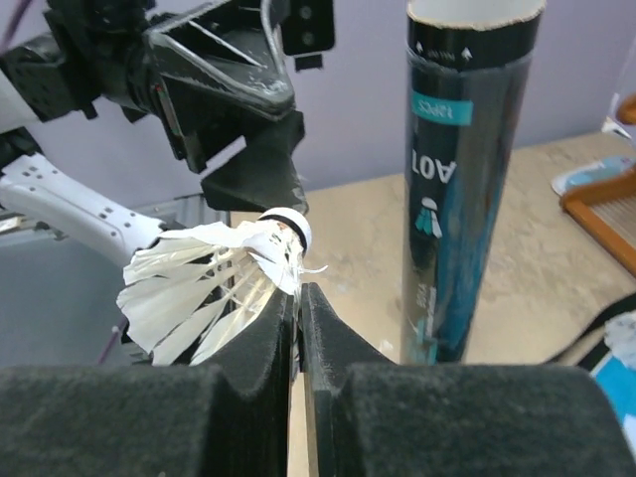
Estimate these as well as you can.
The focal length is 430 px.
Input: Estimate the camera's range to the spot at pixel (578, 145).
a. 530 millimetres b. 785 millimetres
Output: b
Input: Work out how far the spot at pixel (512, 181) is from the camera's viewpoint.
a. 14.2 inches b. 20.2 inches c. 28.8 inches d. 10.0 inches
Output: c
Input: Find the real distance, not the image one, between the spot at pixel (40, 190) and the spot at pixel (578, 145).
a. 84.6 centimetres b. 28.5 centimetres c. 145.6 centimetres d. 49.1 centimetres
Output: a
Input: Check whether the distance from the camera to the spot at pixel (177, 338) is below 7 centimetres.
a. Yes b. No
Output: b
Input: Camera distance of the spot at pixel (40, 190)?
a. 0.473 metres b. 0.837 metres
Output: a
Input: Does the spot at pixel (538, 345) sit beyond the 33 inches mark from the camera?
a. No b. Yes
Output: a
